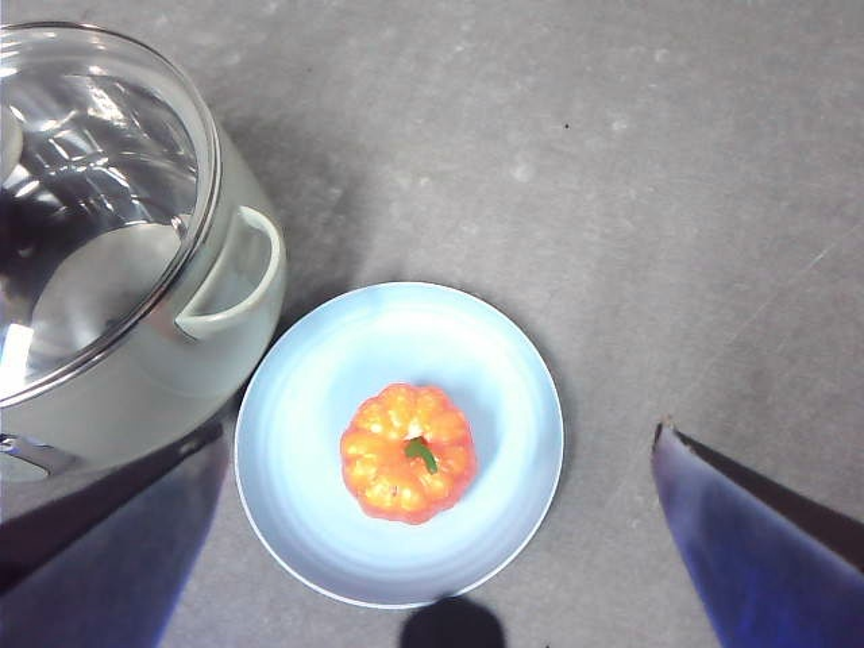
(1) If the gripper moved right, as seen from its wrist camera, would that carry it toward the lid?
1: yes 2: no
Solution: 2
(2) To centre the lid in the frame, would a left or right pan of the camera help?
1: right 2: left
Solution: 2
